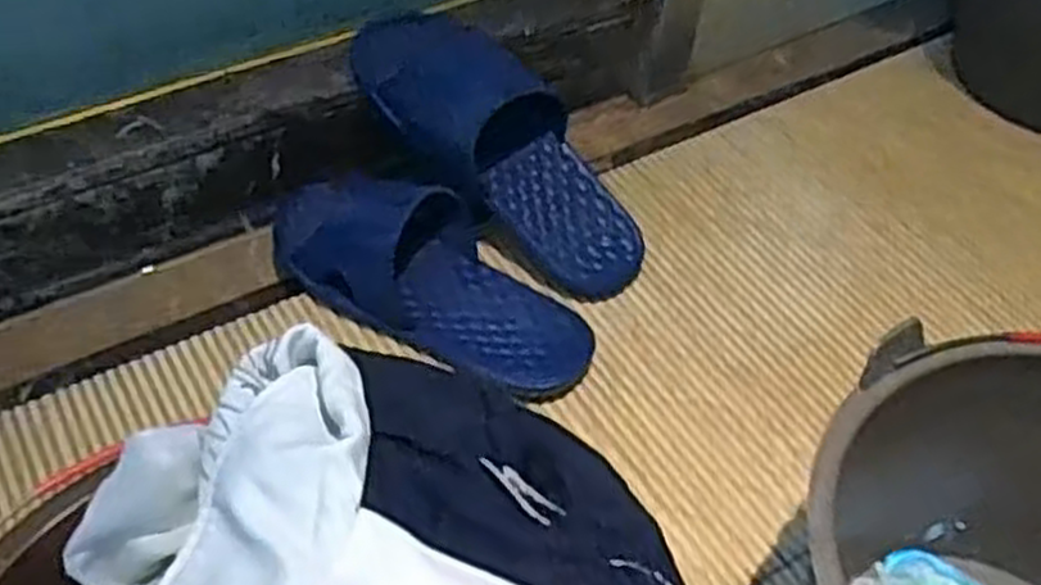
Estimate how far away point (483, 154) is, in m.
0.74
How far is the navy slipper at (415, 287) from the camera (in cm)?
73.0
